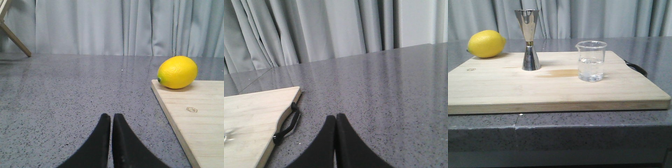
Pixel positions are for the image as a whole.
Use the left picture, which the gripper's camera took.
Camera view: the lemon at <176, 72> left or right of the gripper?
The lemon at <176, 72>? right.

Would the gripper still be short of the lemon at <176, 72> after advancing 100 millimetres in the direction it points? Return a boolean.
true

